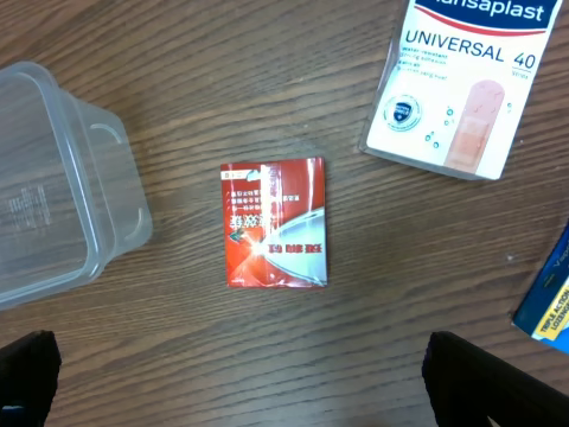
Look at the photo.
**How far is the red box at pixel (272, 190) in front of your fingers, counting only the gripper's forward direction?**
17.0 centimetres

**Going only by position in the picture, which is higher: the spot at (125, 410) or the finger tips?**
the finger tips

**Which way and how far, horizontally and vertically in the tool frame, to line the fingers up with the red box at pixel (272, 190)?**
2.3 centimetres to the right / 2.3 centimetres down

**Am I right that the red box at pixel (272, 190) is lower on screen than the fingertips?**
no

